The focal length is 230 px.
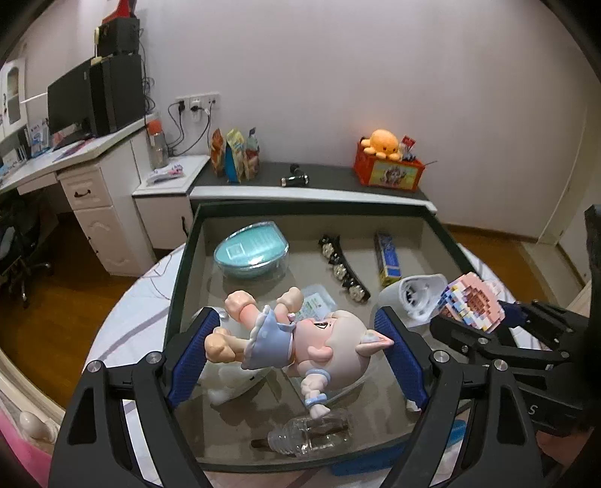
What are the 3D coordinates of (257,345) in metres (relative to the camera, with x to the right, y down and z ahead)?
(-0.015, 0.041, 0.088)

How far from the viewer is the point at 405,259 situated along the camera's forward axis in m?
0.269

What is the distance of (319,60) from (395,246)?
1032 mm

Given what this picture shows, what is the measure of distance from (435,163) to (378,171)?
1.736 ft

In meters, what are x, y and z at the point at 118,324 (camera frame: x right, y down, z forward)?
(-0.176, 0.077, 0.173)

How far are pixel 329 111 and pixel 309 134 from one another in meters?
0.162

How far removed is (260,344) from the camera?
0.088 metres

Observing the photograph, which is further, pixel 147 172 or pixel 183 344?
pixel 147 172

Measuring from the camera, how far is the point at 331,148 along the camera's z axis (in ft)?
3.778

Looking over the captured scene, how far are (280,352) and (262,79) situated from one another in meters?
1.172

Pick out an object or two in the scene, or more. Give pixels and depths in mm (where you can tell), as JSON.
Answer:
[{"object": "dark-rimmed box", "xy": [311, 205], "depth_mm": 248}, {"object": "brick model", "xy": [471, 304], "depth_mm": 125}, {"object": "teal lidded bowl", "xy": [251, 255], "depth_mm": 209}, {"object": "small clear bottle", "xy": [304, 436]}, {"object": "blue tube carton", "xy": [387, 259], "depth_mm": 243}, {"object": "black hair clip", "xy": [342, 268], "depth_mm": 233}]

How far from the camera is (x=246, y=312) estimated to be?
113mm

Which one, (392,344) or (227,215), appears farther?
(227,215)

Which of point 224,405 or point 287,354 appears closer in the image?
point 287,354

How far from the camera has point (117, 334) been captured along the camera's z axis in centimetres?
16.5

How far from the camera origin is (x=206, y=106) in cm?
94.8

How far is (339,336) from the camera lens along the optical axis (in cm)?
8.9

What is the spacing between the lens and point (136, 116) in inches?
31.44
